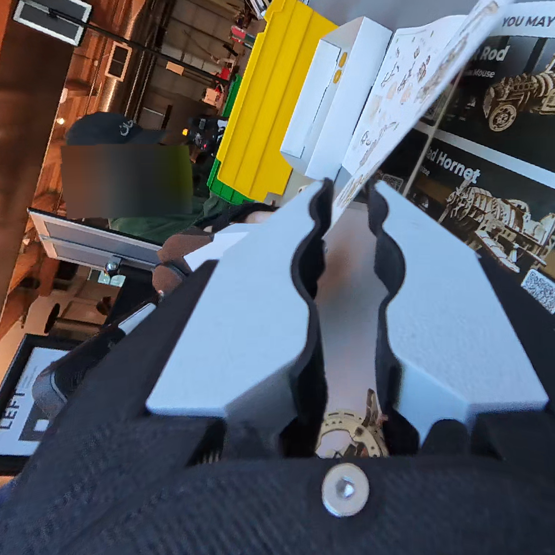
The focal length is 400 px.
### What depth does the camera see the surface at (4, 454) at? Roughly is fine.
93 cm

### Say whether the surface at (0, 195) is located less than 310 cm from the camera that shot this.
no

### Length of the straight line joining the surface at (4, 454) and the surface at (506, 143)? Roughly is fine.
103 cm

